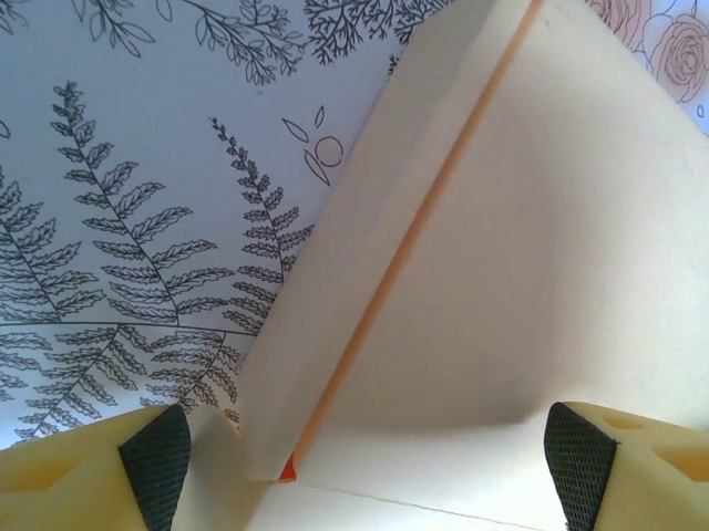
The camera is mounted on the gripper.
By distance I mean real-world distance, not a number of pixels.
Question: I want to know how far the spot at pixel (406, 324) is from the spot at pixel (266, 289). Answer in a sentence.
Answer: distance from the spot at pixel (406, 324) to the spot at pixel (266, 289) is roughly 1.8 inches

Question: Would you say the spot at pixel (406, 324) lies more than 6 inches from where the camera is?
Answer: no

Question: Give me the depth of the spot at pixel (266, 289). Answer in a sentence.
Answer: The spot at pixel (266, 289) has a depth from the camera of 4.4 inches.

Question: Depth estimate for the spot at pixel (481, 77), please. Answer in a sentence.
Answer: The camera is separated from the spot at pixel (481, 77) by 2.9 inches.

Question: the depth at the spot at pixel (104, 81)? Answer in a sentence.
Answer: Seen from the camera, the spot at pixel (104, 81) lies at a depth of 3.5 inches.

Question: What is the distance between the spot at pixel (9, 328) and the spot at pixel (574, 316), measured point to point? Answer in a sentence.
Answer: The spot at pixel (574, 316) lies at a distance from the spot at pixel (9, 328) of about 4.9 inches.

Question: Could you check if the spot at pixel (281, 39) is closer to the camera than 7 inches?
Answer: yes

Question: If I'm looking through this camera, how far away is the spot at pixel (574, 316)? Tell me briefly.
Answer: The depth of the spot at pixel (574, 316) is 3.7 inches.

